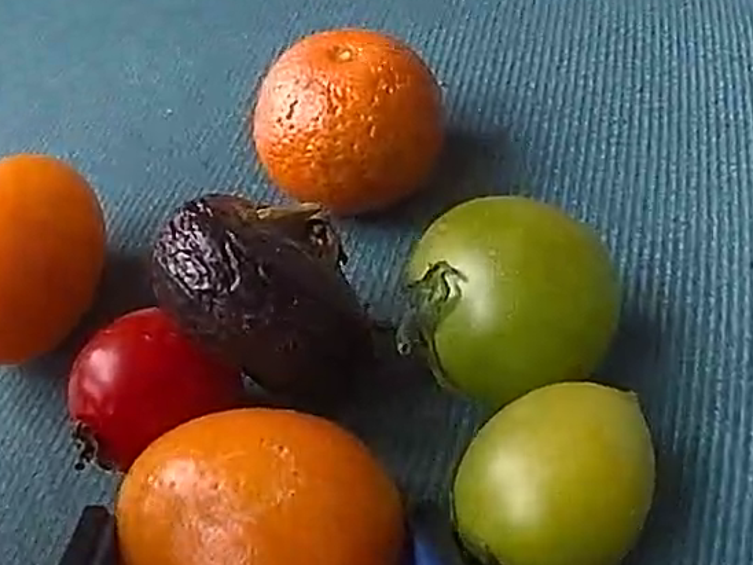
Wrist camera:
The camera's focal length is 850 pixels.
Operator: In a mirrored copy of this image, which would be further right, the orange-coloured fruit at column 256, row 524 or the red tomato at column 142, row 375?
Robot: The red tomato.
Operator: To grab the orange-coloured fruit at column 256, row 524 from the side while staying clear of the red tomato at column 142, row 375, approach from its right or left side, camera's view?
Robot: Right.
